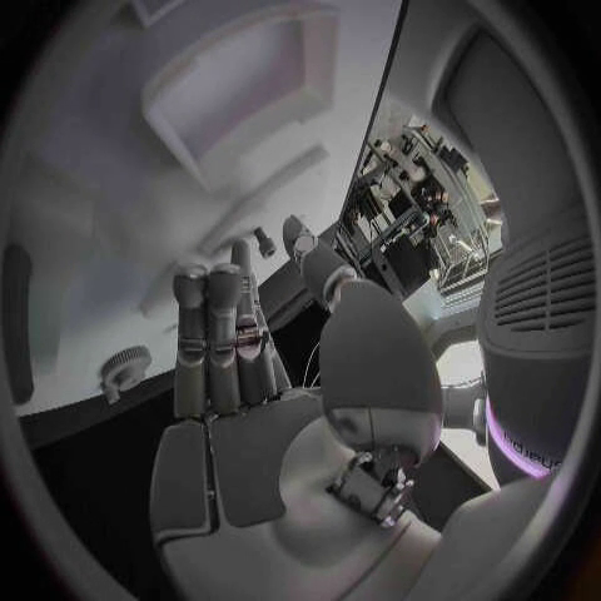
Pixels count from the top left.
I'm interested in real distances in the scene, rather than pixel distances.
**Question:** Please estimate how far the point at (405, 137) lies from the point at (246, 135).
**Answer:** Close to 3040 mm.

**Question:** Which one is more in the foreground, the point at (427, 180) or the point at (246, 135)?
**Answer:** Looks like the point at (246, 135).

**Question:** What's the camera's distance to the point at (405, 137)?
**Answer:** It's about 1758 mm away.

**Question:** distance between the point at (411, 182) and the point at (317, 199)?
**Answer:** Roughly 2740 mm.

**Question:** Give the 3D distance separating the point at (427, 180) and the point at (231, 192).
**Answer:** roughly 3058 mm

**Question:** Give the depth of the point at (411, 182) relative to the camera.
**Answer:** Looks like 1904 mm.

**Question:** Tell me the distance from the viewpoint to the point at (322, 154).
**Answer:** I'd say 113 mm.

